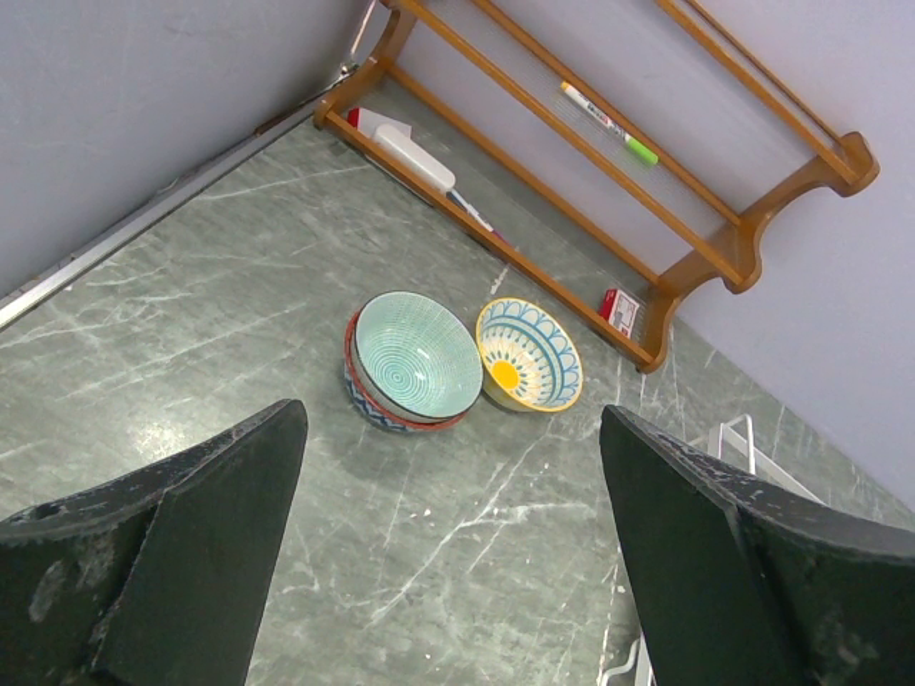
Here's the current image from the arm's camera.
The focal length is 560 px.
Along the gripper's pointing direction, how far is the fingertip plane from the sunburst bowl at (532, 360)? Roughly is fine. 0.28 m.
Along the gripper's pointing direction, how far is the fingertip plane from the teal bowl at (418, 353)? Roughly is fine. 0.21 m.
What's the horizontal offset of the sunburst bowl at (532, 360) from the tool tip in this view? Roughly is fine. Right: 0.07 m.
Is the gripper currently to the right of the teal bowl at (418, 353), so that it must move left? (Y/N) Y.
